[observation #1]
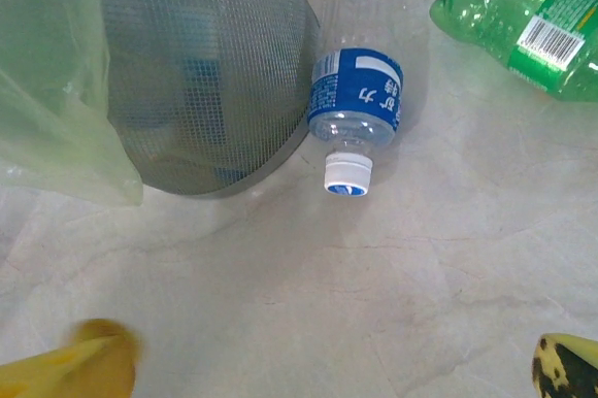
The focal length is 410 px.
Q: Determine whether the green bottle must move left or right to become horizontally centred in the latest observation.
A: left
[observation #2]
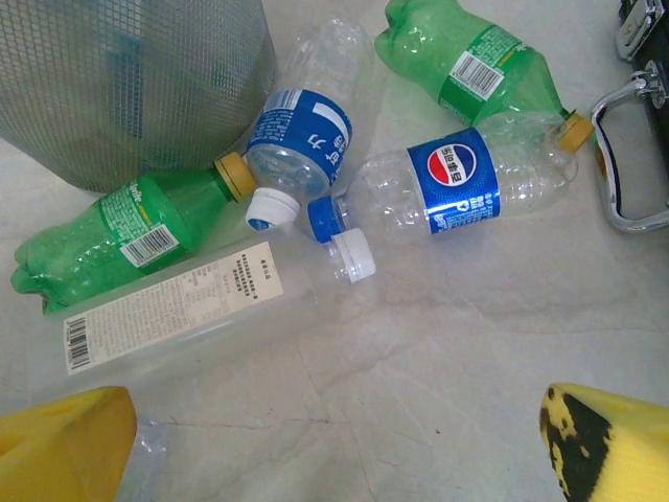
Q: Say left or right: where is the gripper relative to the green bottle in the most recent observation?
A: right
